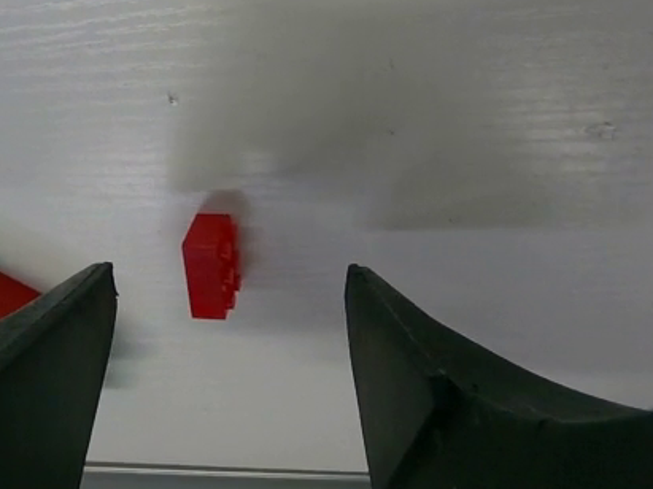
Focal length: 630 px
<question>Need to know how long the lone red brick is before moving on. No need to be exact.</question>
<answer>I'd guess 0.03 m.</answer>
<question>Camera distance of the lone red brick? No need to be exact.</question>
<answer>Roughly 0.16 m from the viewpoint.</answer>
